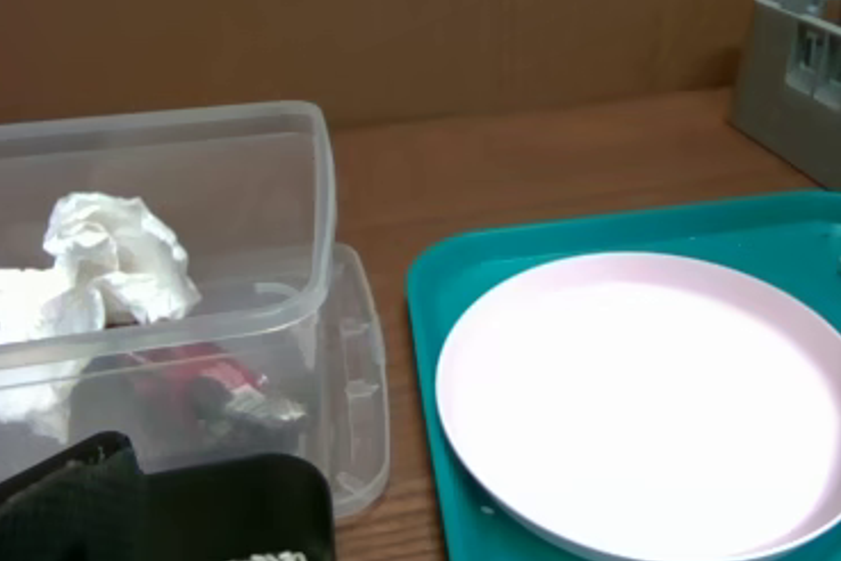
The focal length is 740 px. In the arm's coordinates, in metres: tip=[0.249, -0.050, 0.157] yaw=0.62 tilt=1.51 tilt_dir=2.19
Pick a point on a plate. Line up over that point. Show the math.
Plate: pixel (664, 411)
Going straight down, the gripper lands: below the picture
Gap right in the picture: about 0.071 m
Gap up in the picture: about 0.174 m
Picture right, in the arm's axes = (cos(yaw), sin(yaw)) = (cos(0.62), sin(0.62)) = (0.814, 0.581)
Picture up, in the arm's axes = (-sin(yaw), cos(yaw)) = (-0.581, 0.814)
Move = gap right * picture right + gap up * picture up = 0.071 * (0.814, 0.581) + 0.174 * (-0.581, 0.814) = (-0.043, 0.183) m
Goal = tip + move = (0.249, -0.050) + (-0.043, 0.183) = (0.206, 0.133) m
Distance to move = sqrt((-0.043)^2 + 0.183^2) = 0.188 m
Already lined up (within 0.02 m)? 0.188 >= 0.02, so no
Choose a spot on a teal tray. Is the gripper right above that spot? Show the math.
Teal tray: pixel (780, 236)
Going straight down, the gripper lands: below the picture
Gap right in the picture: about 0.171 m
Gap up in the picture: about 0.323 m
Picture right, in the arm's axes = (cos(yaw), sin(yaw)) = (cos(0.62), sin(0.62)) = (0.814, 0.581)
Picture up, in the arm's axes = (-sin(yaw), cos(yaw)) = (-0.581, 0.814)
Move = gap right * picture right + gap up * picture up = 0.171 * (0.814, 0.581) + 0.323 * (-0.581, 0.814) = (-0.048, 0.362) m
Goal = tip + move = (0.249, -0.050) + (-0.048, 0.362) = (0.201, 0.312) m
Distance to move = sqrt((-0.048)^2 + 0.362^2) = 0.365 m
Lined up (within 0.02 m)? 0.365 >= 0.02, so no
